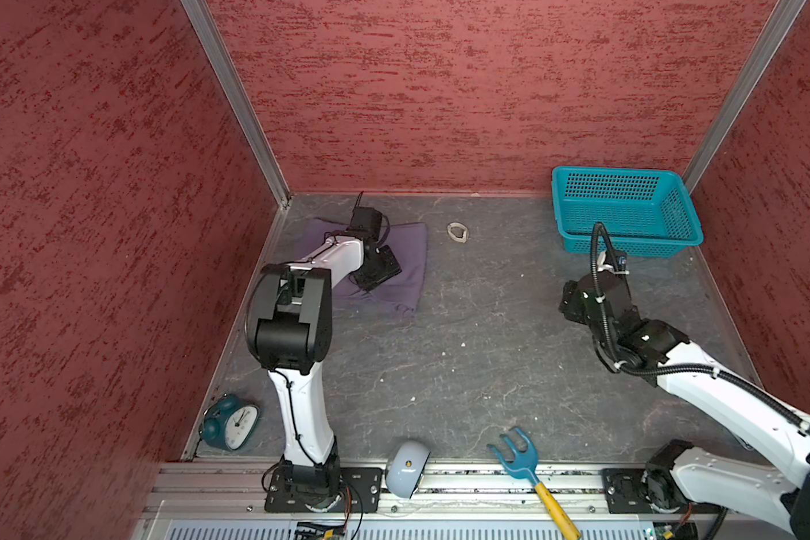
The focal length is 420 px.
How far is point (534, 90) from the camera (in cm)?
99.4
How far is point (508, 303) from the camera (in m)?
1.017
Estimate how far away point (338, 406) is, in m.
0.856
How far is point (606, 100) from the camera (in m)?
1.019
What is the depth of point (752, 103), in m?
0.984
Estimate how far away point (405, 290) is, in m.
1.016
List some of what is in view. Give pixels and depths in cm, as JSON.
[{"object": "beige rubber band", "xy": [463, 239], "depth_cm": 111.7}, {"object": "grey computer mouse", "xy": [406, 466], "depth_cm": 69.6}, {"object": "blue toy rake yellow handle", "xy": [525, 463], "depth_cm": 76.7}]
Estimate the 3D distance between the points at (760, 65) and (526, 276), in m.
0.715
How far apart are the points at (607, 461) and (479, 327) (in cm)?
36.4
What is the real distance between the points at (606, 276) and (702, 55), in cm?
64.5
